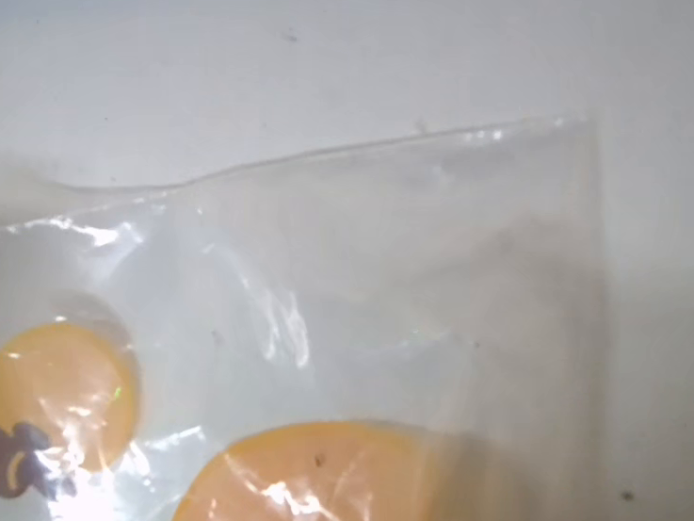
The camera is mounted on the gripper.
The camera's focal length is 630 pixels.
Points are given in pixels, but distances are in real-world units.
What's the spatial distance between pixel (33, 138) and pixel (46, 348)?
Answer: 3.8 centimetres
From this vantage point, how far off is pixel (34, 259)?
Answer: 12.3 centimetres
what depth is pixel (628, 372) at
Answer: 8.0 centimetres
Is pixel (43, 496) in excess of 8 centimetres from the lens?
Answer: yes
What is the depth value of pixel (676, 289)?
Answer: 7.8 centimetres
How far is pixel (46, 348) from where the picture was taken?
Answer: 11.9 centimetres
